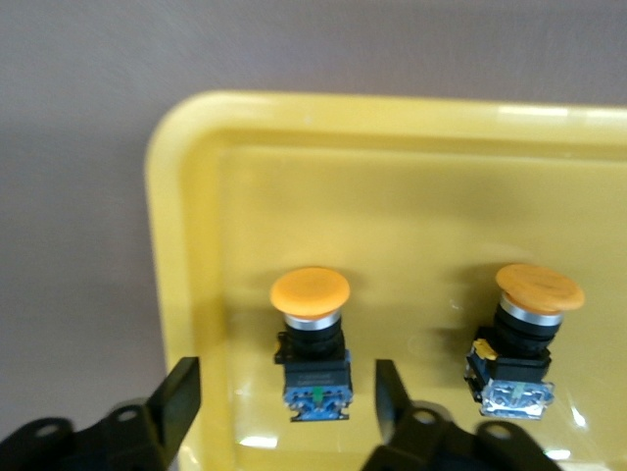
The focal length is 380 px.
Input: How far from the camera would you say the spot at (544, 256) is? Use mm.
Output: about 202 mm
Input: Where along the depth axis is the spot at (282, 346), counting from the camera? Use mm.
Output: about 197 mm
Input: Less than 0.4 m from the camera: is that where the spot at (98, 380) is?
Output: yes
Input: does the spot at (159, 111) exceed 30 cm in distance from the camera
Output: no
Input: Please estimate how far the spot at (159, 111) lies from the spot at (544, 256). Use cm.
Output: about 21.1 cm
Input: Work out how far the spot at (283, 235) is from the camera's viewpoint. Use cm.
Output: about 20.0 cm
